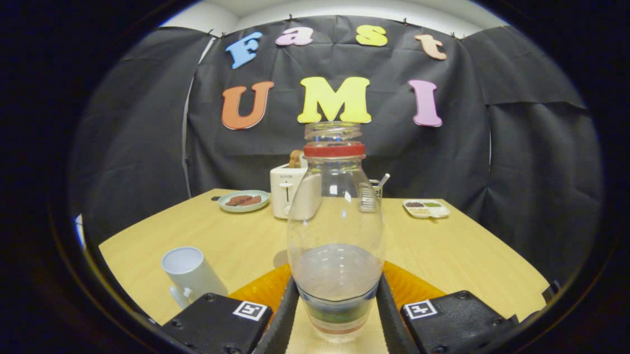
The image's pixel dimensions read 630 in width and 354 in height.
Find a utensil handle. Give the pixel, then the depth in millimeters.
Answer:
(385, 178), 502 millimeters

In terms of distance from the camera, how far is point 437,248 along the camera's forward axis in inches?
12.26

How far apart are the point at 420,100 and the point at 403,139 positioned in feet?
0.85

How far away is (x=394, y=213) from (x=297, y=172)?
333 mm

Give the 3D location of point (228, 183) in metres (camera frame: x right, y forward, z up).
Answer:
(-0.496, 0.960, -0.037)

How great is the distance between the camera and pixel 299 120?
844 millimetres

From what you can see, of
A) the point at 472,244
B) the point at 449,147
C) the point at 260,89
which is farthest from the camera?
the point at 260,89

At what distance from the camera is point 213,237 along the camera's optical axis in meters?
0.42

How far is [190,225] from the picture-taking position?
1.557 ft

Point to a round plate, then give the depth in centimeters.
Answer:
[244,201], 66.5 centimeters

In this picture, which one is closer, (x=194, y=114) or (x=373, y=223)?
(x=373, y=223)

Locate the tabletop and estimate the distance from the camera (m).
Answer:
[464, 245], 0.297 m

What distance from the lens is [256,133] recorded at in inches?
35.10

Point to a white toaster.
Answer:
(292,193)

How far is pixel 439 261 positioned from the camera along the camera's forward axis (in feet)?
0.88

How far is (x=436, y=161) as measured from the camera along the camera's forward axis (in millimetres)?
713

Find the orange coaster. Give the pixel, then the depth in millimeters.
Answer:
(414, 286), 80 millimeters

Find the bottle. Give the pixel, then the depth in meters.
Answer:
(335, 245), 0.087 meters

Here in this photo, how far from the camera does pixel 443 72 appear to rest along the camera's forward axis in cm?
64.1

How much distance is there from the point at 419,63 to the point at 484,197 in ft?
3.01

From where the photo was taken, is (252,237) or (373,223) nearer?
(373,223)

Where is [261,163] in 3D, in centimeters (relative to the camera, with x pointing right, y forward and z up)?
(-27.2, 89.3, 7.8)

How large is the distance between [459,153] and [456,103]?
0.32 meters
